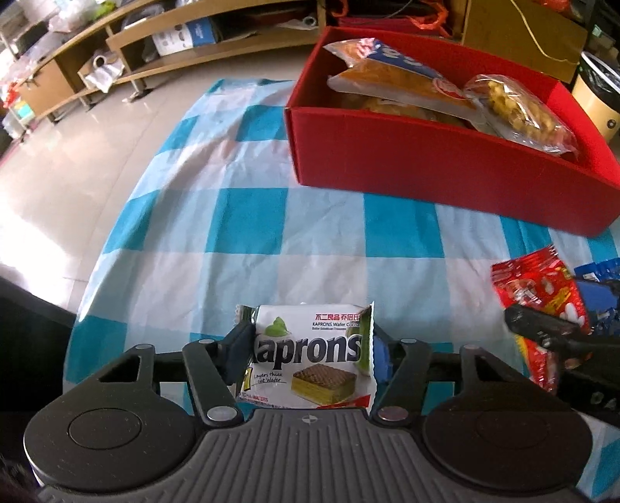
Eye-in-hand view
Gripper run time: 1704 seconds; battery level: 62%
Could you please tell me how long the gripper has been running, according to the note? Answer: The gripper has been running for 1704 seconds.
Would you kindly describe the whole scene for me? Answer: A black gripper is positioned around a small wafer packet on a table covered with a blue-and-white checked cloth. An open red box holding packaged food sits behind it, with a red packet to the right. Wooden shelving and a pale tiled floor are visible in the background.
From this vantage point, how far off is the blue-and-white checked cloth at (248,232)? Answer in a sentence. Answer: It's roughly 7.9 in from the lens.
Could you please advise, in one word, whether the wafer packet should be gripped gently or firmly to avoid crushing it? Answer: Gently
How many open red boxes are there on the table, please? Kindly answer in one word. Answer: One
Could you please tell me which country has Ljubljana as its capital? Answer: Slovenia
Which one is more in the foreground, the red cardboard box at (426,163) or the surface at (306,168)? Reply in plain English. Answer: The red cardboard box at (426,163), by the look of it.
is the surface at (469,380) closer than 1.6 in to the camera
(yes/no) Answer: No.
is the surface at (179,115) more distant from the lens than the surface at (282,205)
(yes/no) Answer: Yes.
